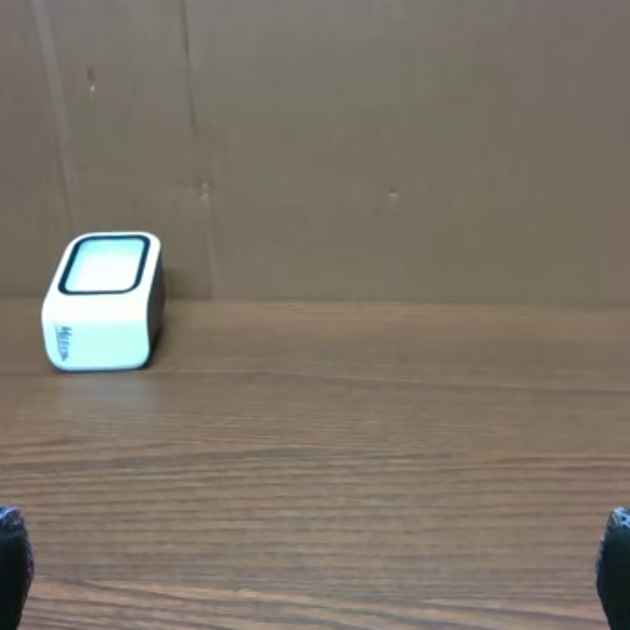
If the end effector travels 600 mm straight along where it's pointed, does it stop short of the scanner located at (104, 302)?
no

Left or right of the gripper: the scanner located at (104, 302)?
Easy: left.

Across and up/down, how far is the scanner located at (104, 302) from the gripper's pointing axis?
Move the gripper 176 mm to the left and 117 mm down.

